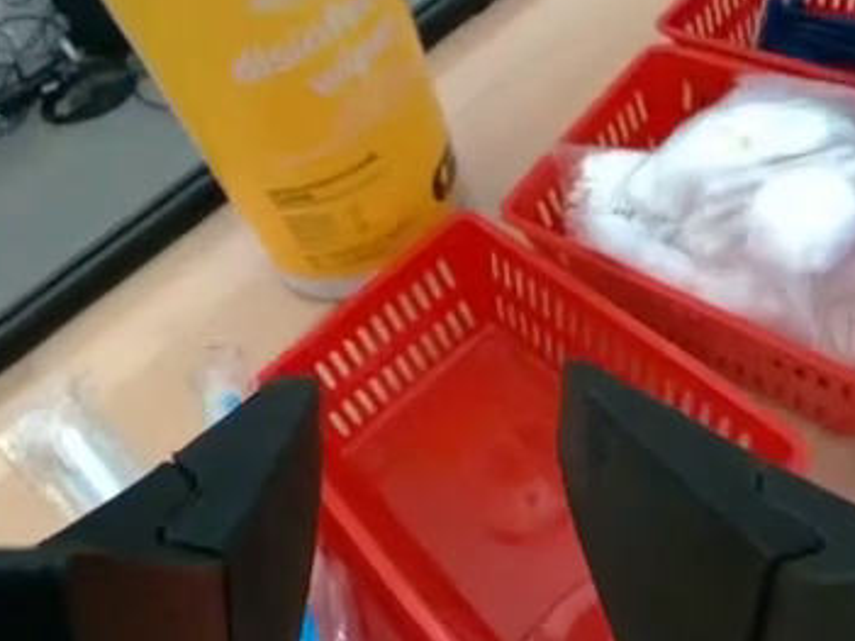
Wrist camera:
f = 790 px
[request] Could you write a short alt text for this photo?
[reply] A gripper reaches over plastic baskets on a table beside a tub of disinfectant wipes.
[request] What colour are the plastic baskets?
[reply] Red
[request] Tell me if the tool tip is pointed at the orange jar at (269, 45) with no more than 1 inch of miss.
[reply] No
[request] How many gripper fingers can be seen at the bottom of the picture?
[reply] Two
